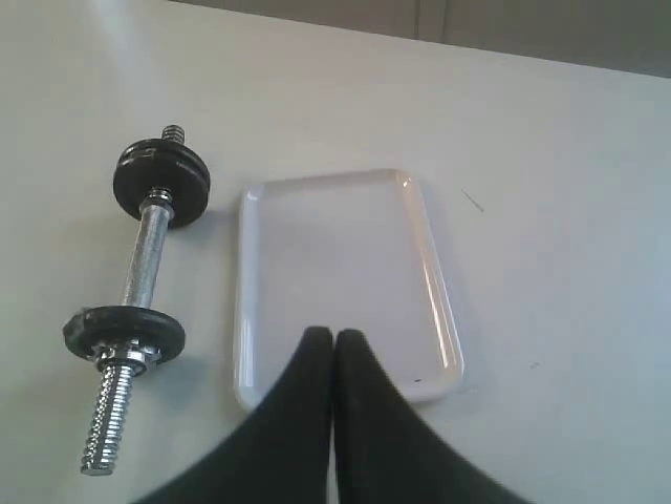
(1) Camera distance of the surface at column 538, row 487? (in inches)
Solution: Around 15.5 in.
(2) Which of these two is further from the camera: the surface at column 432, row 223, the surface at column 446, row 68?
Solution: That would be the surface at column 446, row 68.
(3) closest to cam between the surface at column 360, row 208 and the surface at column 137, row 481?
Solution: Looks like the surface at column 137, row 481.
(4) the camera and the surface at column 62, row 237 more than 40 in apart? (Y/N)
Solution: N
(5) How far is the surface at column 446, row 68 to the surface at column 360, row 208? (in inches)
Solution: My estimate is 10.8 in.
(6) depth from camera for the surface at column 513, row 154
(in inches)
Solution: 23.9 in, roughly.
